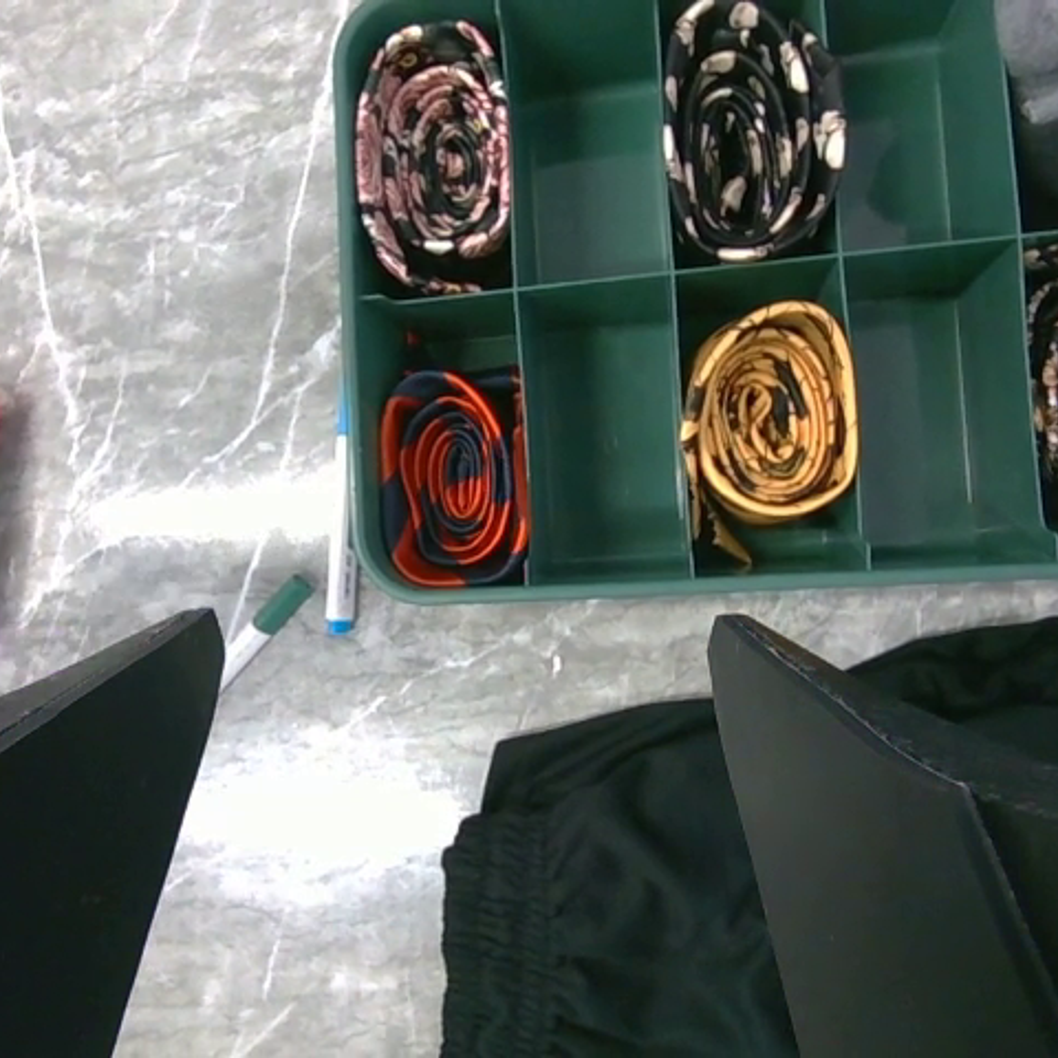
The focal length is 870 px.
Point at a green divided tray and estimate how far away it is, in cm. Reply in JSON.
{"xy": [602, 318], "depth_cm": 37.6}
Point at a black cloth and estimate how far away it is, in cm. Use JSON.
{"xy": [602, 913], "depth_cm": 34.8}
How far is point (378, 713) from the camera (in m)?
0.409
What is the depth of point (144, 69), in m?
0.445
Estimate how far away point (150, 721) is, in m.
0.123
